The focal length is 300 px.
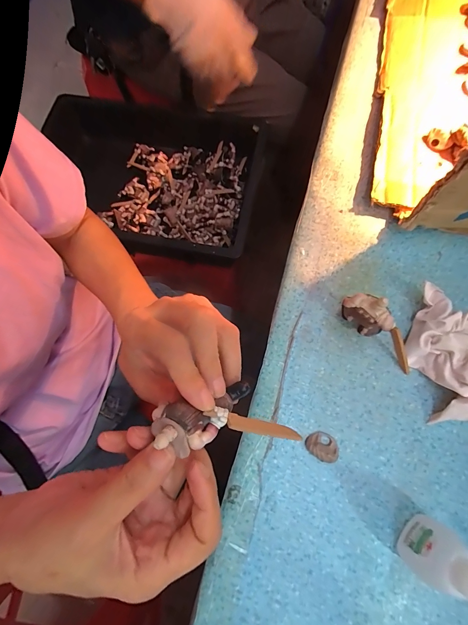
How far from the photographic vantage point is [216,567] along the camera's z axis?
21.1 centimetres

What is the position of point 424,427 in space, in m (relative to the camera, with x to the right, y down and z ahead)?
(0.146, 0.088, 0.231)

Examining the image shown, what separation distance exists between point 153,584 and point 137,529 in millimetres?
30

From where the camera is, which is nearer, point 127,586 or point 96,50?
point 127,586

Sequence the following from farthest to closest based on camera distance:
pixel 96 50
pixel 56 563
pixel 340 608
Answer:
1. pixel 96 50
2. pixel 340 608
3. pixel 56 563

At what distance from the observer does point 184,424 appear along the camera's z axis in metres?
0.153

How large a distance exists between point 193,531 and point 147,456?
44mm

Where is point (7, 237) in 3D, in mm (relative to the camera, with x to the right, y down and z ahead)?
(-182, -60, 243)

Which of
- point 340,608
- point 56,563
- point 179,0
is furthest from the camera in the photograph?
point 179,0

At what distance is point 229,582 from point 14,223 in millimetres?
314

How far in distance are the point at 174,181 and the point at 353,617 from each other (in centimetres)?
69.6

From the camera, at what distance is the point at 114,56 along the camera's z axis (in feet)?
1.991

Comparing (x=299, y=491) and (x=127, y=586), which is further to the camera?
(x=299, y=491)

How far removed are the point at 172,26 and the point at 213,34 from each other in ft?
0.196

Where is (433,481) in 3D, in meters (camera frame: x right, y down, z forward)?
(0.146, 0.124, 0.221)

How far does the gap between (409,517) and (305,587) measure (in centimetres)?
8.7

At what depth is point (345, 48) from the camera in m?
0.352

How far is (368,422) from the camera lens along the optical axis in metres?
0.234

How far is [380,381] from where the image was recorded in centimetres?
24.3

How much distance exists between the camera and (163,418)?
155 mm

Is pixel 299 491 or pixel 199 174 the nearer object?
pixel 299 491

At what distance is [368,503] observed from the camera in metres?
0.219

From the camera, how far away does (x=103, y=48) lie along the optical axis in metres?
0.594
